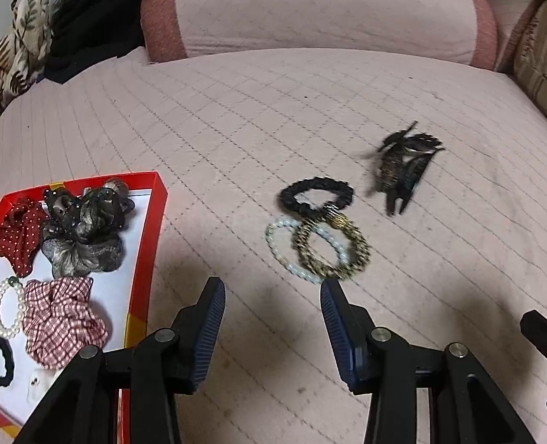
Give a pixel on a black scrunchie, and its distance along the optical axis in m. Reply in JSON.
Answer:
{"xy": [314, 194], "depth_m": 0.231}

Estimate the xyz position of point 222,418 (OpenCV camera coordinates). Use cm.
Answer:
(-3.4, 13.1, 14.0)

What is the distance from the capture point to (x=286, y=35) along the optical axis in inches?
15.90

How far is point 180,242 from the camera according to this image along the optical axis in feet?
0.696

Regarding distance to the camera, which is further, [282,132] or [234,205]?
[282,132]

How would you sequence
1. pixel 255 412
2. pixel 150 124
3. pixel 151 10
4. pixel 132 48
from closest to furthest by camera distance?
pixel 255 412 < pixel 150 124 < pixel 151 10 < pixel 132 48

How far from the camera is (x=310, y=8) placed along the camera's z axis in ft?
1.179

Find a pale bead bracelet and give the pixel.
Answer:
[280, 251]

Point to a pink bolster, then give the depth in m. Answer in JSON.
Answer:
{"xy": [319, 12], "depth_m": 0.365}

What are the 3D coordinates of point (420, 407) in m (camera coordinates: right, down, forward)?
(0.104, 0.133, 0.134)

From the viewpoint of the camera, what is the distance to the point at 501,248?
0.190 m

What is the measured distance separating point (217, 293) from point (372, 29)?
523 mm

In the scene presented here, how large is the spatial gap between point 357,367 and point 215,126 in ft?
0.917

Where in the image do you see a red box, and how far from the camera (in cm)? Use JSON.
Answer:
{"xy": [145, 254], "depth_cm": 18.4}

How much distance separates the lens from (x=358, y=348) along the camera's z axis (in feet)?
0.232

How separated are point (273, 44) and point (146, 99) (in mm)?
256

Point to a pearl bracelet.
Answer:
(9,307)

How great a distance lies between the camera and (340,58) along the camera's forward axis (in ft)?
1.207

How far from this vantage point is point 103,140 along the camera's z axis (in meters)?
0.290

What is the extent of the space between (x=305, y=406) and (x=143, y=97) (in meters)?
0.423

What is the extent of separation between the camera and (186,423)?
13.7cm

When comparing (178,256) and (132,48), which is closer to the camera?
(178,256)

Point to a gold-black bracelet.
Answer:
(334, 251)
